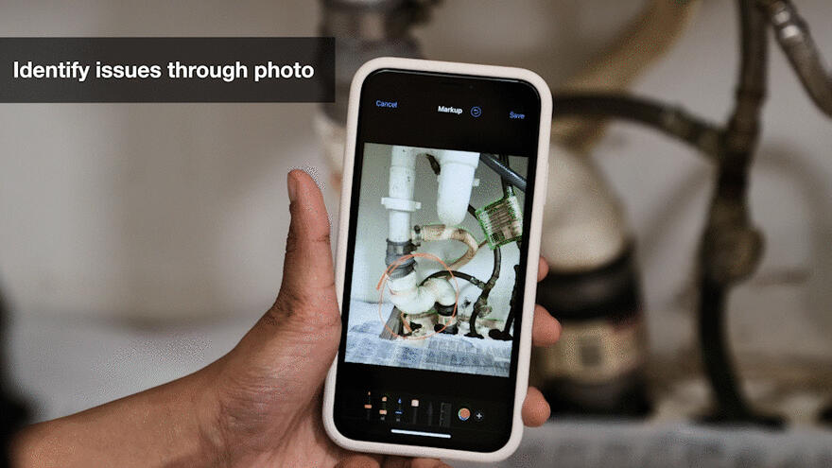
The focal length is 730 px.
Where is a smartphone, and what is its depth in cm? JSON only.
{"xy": [437, 259], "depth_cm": 27.9}
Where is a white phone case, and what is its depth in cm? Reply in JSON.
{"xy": [530, 258], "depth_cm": 27.7}
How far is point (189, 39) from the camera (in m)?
0.387
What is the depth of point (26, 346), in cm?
40.7
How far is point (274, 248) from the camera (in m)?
0.408
